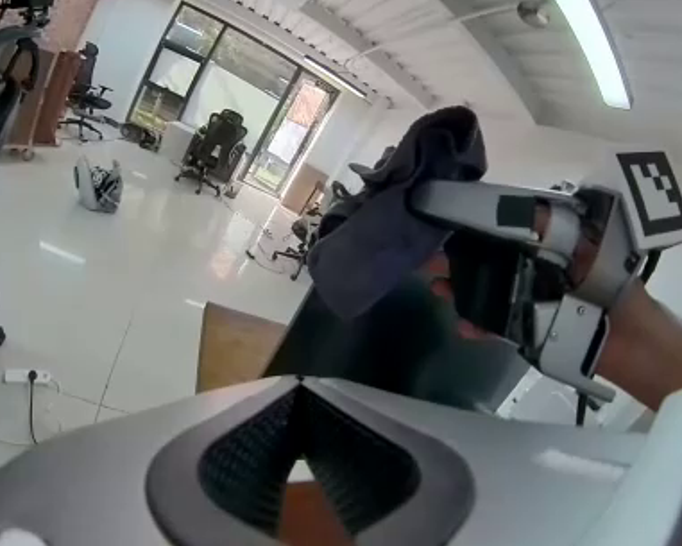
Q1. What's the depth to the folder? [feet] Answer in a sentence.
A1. I can't find the folder in this picture.

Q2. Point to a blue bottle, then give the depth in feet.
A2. I don't see a blue bottle.

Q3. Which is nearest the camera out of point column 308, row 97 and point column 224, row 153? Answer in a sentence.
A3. Point column 224, row 153 is closer to the camera.

